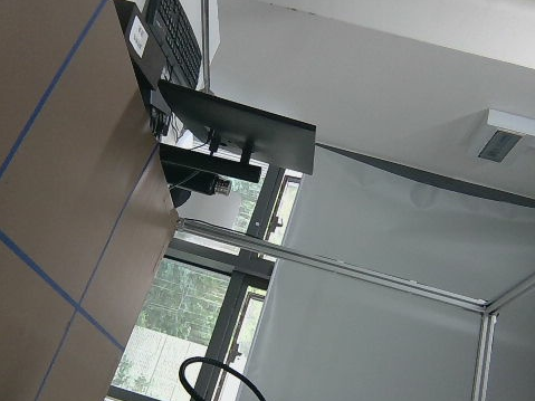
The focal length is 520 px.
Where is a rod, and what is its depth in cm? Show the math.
Position in the image: (193, 227)
Endpoints: (178, 222), (484, 308)
Span in the image = sqrt((484 - 178)^2 + (308 - 222)^2) = 318 px
True span: about 88.0 cm
Depth = focal length * true span / span in the image = 520 * 88.0 / 318 = 143.9 cm
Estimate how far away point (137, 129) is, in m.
1.036
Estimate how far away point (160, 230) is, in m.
1.374
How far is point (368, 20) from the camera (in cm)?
220.6
